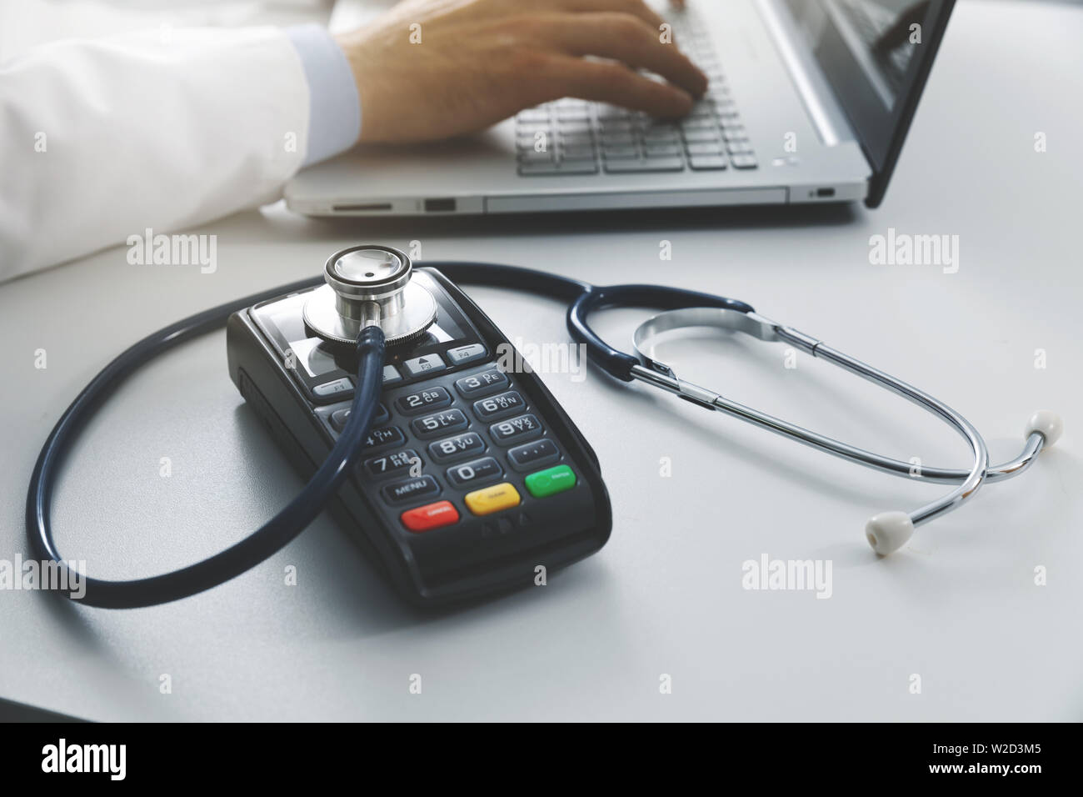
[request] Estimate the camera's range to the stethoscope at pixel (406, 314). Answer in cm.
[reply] 53
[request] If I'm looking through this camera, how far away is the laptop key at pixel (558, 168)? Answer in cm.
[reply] 69
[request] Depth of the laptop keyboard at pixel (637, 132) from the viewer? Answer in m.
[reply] 0.72
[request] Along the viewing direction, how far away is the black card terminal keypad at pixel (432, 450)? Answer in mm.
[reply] 482
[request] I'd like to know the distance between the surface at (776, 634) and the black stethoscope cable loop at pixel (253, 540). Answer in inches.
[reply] 6
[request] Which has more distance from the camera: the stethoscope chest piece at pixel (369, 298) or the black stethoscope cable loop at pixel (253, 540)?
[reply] stethoscope chest piece
